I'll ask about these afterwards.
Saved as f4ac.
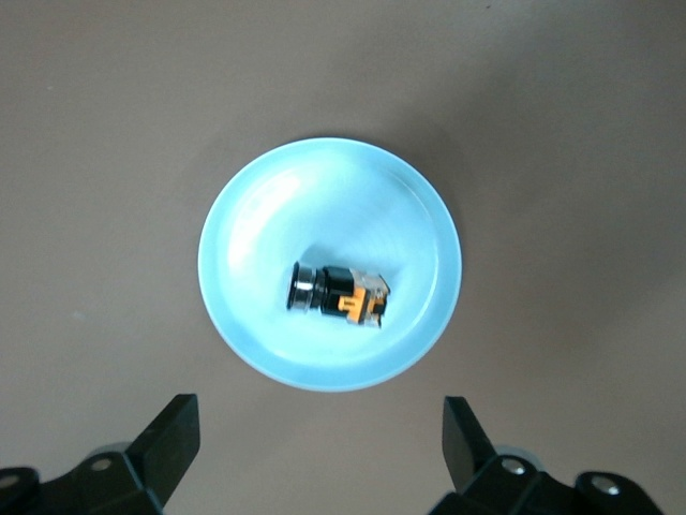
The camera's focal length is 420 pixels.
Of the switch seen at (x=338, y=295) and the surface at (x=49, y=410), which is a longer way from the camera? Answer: the surface at (x=49, y=410)
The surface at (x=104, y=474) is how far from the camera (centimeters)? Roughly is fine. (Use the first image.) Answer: ~10 cm
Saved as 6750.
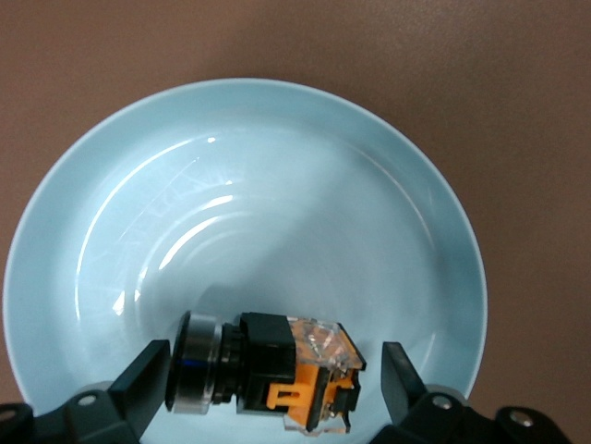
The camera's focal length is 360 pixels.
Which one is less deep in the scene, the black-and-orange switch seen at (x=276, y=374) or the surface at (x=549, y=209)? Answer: the black-and-orange switch seen at (x=276, y=374)
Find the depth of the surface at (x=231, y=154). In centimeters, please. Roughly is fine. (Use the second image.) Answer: ~14 cm
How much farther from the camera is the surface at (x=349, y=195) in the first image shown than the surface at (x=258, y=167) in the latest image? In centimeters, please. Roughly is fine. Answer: 15 cm
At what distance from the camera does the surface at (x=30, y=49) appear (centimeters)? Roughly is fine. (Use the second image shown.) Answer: ~14 cm
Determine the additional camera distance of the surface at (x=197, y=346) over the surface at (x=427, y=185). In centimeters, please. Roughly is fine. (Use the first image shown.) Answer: ~5 cm
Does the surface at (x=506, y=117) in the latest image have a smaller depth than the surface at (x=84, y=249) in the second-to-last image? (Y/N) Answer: Y
